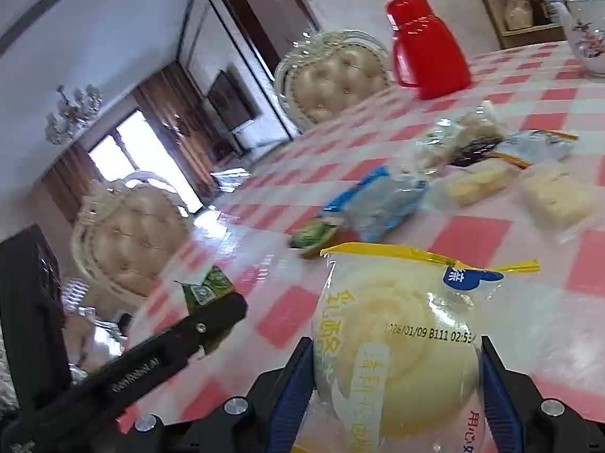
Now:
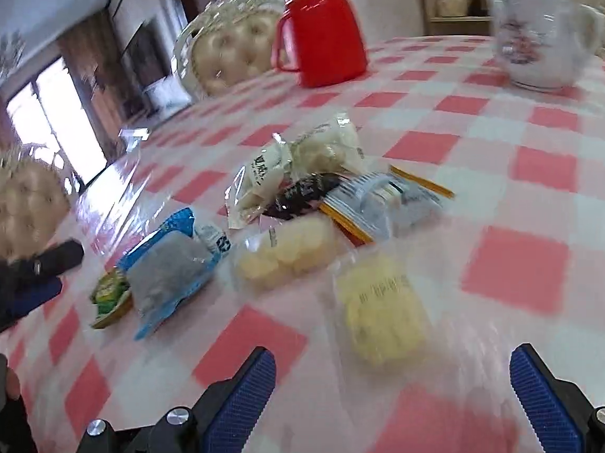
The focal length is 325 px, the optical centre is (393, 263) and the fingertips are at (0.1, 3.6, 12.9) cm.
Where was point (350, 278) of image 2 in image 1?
[537, 176]
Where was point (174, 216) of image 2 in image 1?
[373, 173]
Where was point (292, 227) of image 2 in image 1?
[478, 165]
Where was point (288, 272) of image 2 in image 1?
[483, 191]
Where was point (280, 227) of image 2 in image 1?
[466, 168]
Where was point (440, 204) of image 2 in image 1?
[571, 145]
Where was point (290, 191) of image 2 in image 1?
[465, 149]
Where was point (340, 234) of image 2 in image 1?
[513, 166]
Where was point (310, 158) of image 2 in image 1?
[474, 129]
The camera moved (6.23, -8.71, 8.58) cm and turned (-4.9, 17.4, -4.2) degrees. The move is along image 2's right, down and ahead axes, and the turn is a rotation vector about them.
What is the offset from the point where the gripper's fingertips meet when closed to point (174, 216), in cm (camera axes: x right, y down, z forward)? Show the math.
In image 1: (373, 173)
Lens distortion: too large to triangulate
Estimated depth ≈ 20.7 cm
Right of the camera ≈ -16.9 cm
Down from the camera ≈ -3.6 cm
From the fingertips = (right, down, depth) - fingertips = (-16.9, -3.6, 20.7) - (0.1, 3.6, 12.9) = (-17.0, -7.2, 7.8) cm
Between the fingers? no
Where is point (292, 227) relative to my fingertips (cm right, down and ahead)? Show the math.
In image 1: (478, 165)
Lens distortion: too large to triangulate
Estimated depth ≈ 19.5 cm
Right of the camera ≈ -6.3 cm
Down from the camera ≈ -2.3 cm
From the fingertips = (right, down, depth) - fingertips = (-6.3, -2.3, 19.5) - (0.1, 3.6, 12.9) = (-6.4, -5.9, 6.6) cm
Between the fingers? no
